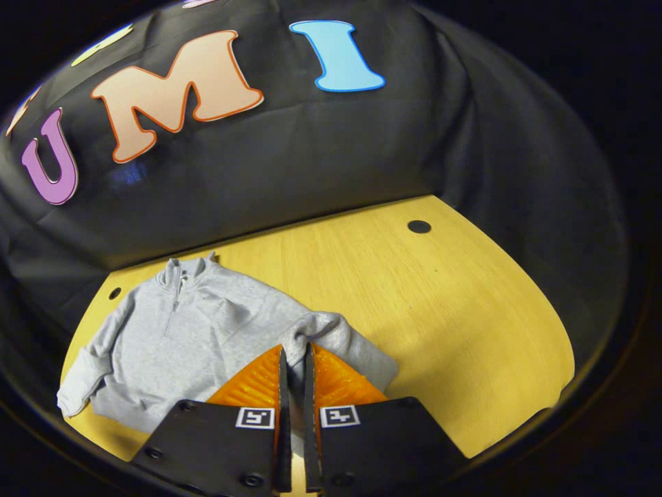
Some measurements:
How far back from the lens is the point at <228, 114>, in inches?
14.0 inches
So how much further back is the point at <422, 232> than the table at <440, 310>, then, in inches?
6.8 inches
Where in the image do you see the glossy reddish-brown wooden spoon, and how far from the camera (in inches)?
no glossy reddish-brown wooden spoon in this image
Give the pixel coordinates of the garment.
<185, 331>
